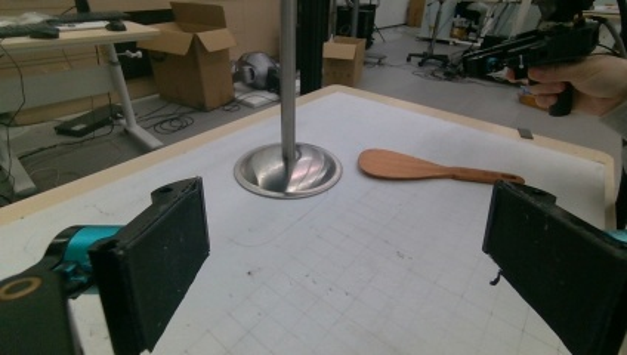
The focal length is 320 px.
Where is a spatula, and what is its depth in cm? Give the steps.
Pixel: (383, 164)
Edges: (358, 162), (520, 176)
Span in the image = sqrt((520 - 358)^2 + (176 - 162)^2) = 163 px
True span ≈ 22.7 cm
Distance from the camera = focal length * true span / span in the image = 320 * 22.7 / 163 = 44.6 cm
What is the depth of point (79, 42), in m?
1.224
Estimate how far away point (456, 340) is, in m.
0.245
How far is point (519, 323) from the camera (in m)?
0.260
